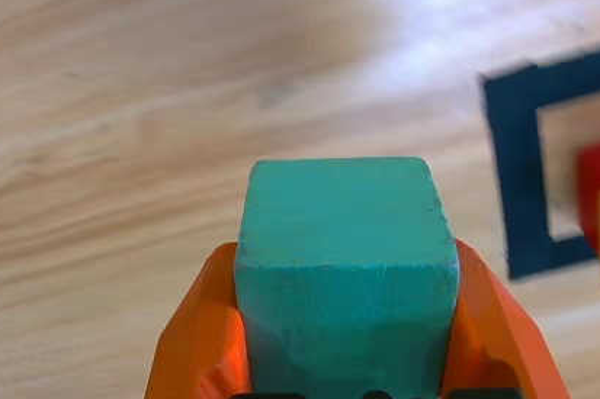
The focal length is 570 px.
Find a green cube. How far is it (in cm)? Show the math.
Location: (342, 256)
Edge pixels: (235, 285), (459, 277)
Apparent span = √((459 - 235)² + (285 - 277)²) = 224 px
Real span ≈ 4.1 cm
Distance from the camera = focal length · real span / apparent span = 570 · 4.1 / 224 = 10.4 cm
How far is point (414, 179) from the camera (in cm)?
12.2
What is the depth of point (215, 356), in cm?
10.1
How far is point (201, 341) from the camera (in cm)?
10.4
